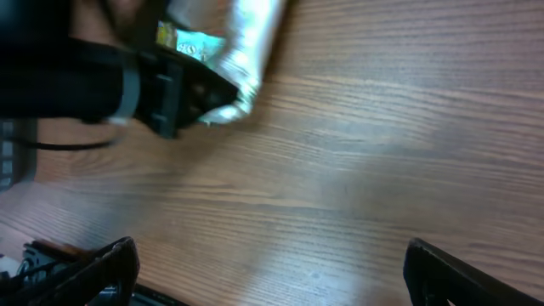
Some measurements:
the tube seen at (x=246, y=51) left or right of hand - Left
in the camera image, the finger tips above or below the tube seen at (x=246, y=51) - Below
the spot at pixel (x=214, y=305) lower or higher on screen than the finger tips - Lower
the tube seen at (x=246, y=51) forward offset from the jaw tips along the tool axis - 10.6 inches
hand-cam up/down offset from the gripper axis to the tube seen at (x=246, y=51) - Up: 1.7 inches
